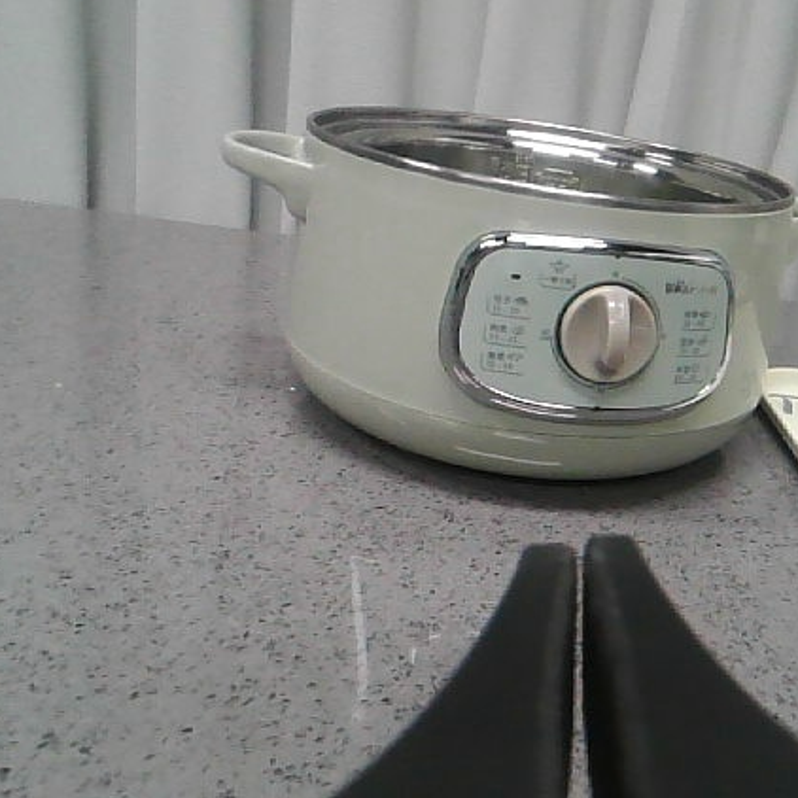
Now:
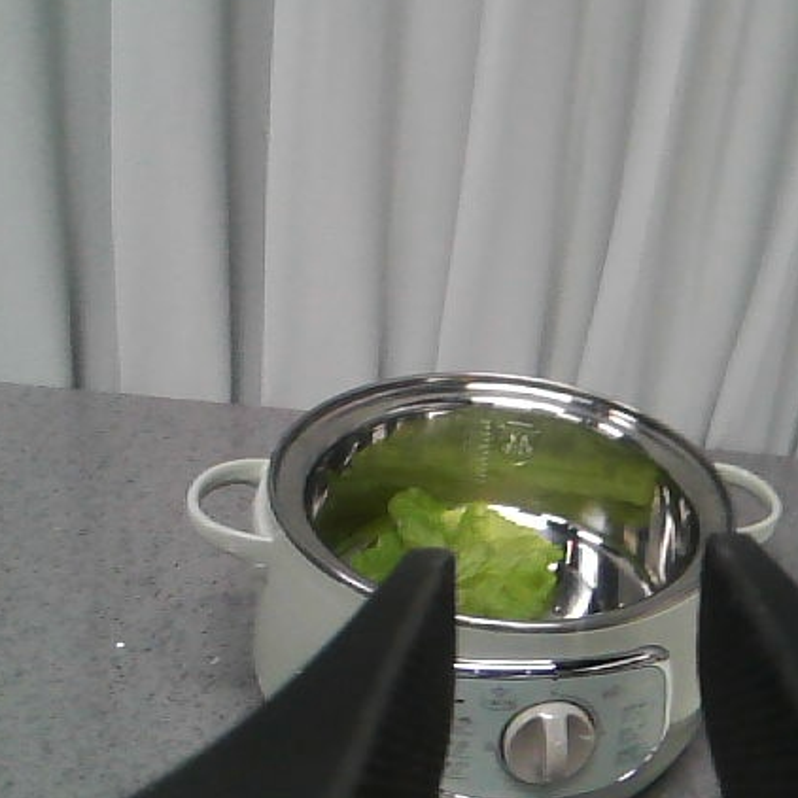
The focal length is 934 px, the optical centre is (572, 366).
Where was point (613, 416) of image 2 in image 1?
[650, 157]
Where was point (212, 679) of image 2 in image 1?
[236, 381]
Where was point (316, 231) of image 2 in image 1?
[341, 41]
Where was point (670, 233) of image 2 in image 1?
[699, 57]
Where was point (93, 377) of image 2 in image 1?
[108, 204]
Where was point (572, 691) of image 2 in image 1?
[634, 275]
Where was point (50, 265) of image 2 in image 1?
[68, 75]
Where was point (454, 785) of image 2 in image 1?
[506, 383]
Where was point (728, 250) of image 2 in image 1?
[758, 77]
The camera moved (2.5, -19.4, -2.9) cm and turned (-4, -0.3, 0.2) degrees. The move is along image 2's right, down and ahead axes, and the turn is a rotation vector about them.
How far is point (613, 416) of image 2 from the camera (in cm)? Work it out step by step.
Same point in image 1: (650, 157)
Lens distortion: small
Without the rotation = (650, 157) rotated by (4, 0.3, -0.2) degrees = (656, 87)
Parallax in y = 87 - 416 = -329 px
Pixels from centre = 87 - 366 = -279 px
Depth = (focal length * move down - pixels from centre * move ahead) / parallax = (934 * (-19.4) - (-279) * (-2.9)) / (-329) = (-18119.6 - 809.1) / (-329) = -18928.7 / (-329) = 57.5 cm
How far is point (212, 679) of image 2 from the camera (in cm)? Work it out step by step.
Same point in image 1: (236, 381)
Lens distortion: small
Without the rotation = (236, 381) rotated by (4, 0.3, -0.2) degrees = (241, 317)
Parallax in y = 317 - 679 = -362 px
Pixels from centre = 317 - 366 = -49 px
Depth = (focal length * move down - pixels from centre * move ahead) / parallax = (934 * (-19.4) - (-49) * (-2.9)) / (-362) = (-18119.6 - 142.1) / (-362) = -18261.7 / (-362) = 50.4 cm
